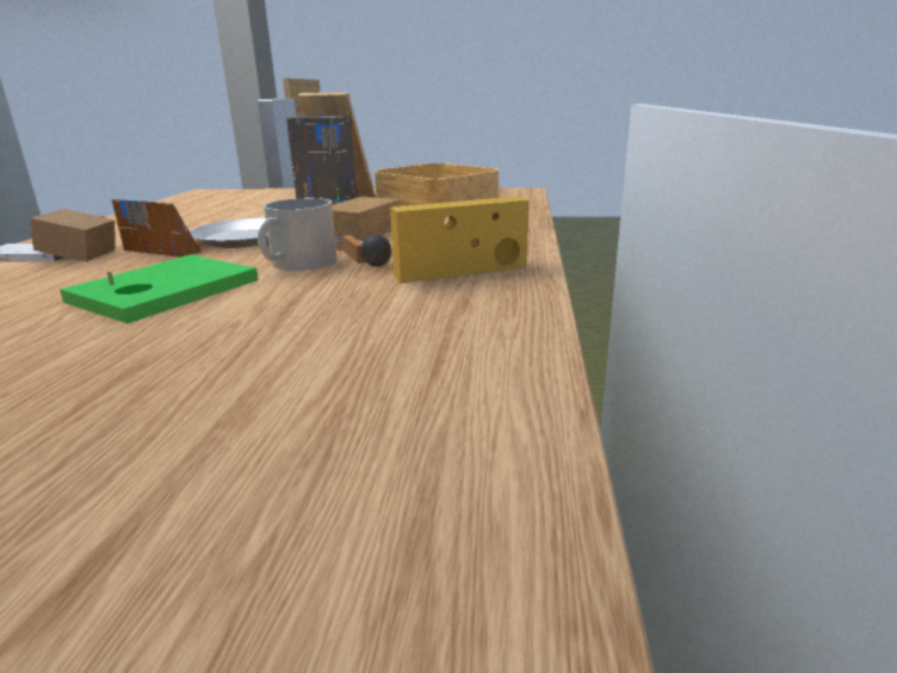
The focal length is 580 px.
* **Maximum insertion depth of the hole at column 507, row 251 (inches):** 0.7
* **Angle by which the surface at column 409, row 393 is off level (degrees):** 0
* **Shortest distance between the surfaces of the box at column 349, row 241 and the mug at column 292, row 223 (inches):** 0.7
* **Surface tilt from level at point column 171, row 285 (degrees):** 1
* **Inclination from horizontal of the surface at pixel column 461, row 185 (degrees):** 90
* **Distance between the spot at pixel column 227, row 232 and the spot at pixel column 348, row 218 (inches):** 8.6
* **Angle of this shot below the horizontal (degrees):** 23
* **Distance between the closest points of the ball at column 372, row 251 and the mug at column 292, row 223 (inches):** 1.6
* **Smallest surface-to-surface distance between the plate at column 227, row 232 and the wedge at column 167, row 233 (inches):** 0.5
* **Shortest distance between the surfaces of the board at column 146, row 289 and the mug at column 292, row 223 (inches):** 0.8
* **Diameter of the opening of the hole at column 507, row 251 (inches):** 1.4
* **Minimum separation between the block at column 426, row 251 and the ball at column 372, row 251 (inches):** 1.4
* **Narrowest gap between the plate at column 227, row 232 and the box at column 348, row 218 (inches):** 1.7
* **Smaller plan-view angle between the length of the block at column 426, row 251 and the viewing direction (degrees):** 71
